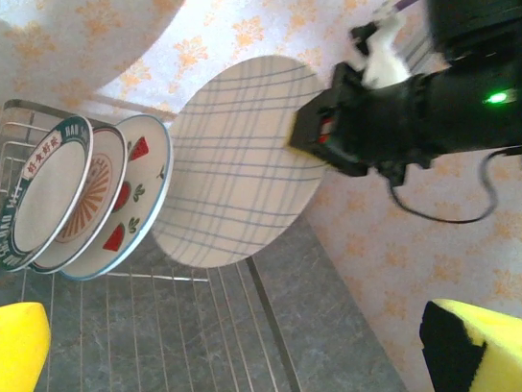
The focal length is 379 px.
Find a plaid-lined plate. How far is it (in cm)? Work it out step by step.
Location: (243, 171)
Opposite edges: (228, 264), (264, 56)
Apparent span = √((264 − 228)² + (264 − 56)²) = 211 px
Physical span ≈ 21.9 cm
Distance = focal length × physical span ÷ apparent span = 379 × 21.9 ÷ 211 = 39.3 cm
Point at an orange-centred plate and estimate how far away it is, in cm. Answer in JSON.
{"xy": [97, 202], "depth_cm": 37.9}
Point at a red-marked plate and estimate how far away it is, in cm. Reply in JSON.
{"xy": [139, 191], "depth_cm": 41.4}
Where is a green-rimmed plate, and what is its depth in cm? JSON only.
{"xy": [42, 195], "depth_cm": 43.0}
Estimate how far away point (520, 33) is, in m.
0.202
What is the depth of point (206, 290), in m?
0.555
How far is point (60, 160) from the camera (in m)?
0.434
